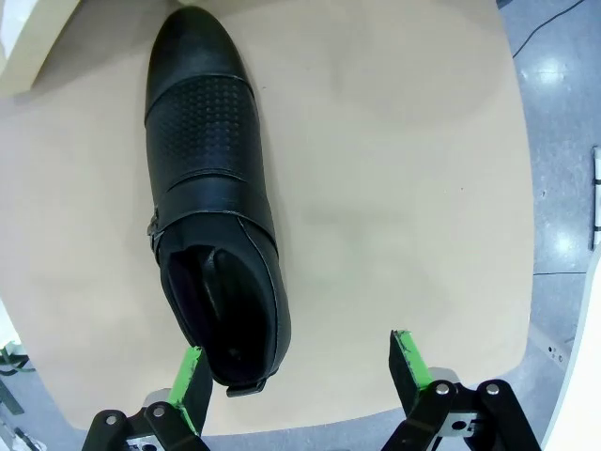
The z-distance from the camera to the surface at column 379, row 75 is 24 centimetres.
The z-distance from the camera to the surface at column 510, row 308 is 30 centimetres.
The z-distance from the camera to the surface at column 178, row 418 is 8 centimetres.
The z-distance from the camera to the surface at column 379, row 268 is 28 centimetres.
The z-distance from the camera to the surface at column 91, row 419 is 34 centimetres.
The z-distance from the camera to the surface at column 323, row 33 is 23 centimetres.
